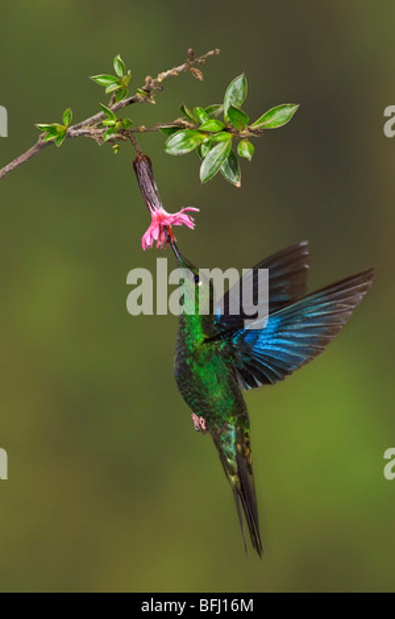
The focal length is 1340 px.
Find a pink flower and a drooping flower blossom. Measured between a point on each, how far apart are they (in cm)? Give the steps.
Pink flower: at (165, 225), depth ≈ 55.7 cm
Drooping flower blossom: at (157, 208), depth ≈ 56.7 cm
Difference across the image ≈ 0.9 cm
Depth difference = 56.7 − 55.7 = 1.0 cm
Total distance = √(difference across the image² + depth difference²) = √(0.9² + 1.0²) = 1.3 cm
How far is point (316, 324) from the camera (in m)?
0.590
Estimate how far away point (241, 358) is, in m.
0.628
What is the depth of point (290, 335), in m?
0.613
